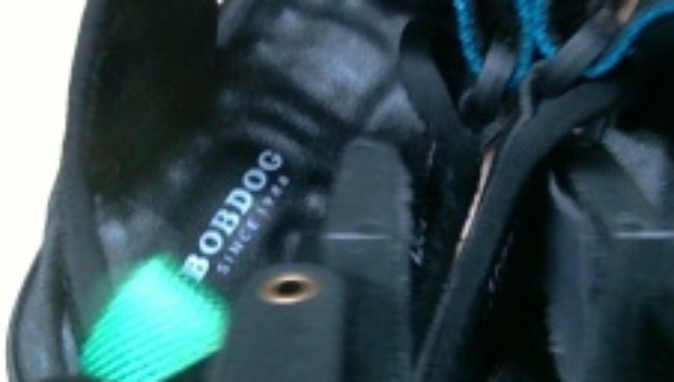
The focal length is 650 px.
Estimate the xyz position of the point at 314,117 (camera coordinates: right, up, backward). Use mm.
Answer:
(-4, 16, -139)

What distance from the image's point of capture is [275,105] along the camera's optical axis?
13.7cm

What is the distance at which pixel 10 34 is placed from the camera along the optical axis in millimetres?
199

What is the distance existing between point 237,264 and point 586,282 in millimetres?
69

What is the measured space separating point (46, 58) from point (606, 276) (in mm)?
173

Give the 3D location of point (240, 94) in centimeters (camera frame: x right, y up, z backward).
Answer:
(-2.0, 2.0, -13.8)

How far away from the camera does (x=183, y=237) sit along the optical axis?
0.128 m

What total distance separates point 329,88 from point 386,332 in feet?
0.248

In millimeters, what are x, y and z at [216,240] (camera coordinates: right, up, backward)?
(-22, -9, -127)

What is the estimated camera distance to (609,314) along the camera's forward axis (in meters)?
0.071

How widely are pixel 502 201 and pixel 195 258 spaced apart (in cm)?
6.5

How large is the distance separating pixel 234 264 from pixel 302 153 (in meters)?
0.025

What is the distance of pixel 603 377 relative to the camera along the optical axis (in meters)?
0.075

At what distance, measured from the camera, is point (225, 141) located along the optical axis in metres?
0.135

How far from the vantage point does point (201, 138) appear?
134 millimetres

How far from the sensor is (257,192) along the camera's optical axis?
0.130 m

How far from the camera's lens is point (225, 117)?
0.446ft
